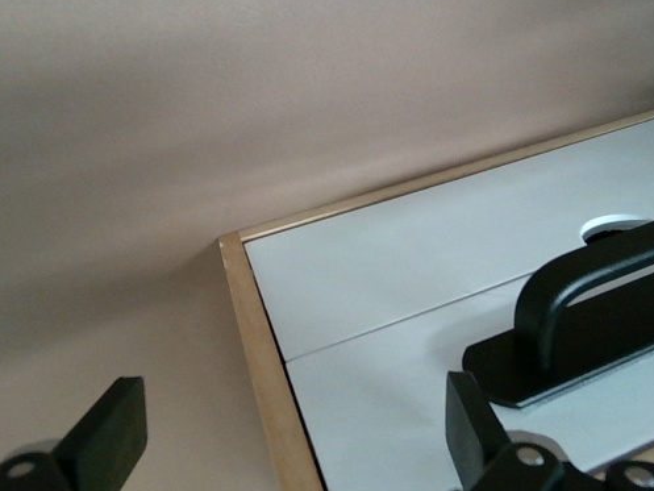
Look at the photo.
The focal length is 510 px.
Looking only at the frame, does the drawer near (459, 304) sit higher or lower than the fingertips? The drawer near (459, 304) is higher in the frame.
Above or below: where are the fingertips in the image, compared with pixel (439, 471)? The fingertips appear above pixel (439, 471) in the image.
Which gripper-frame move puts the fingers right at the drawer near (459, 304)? In gripper coordinates, the offset from the fingertips to the drawer near (459, 304) is 6.3 centimetres right, 1.3 centimetres up and 4.3 centimetres forward.
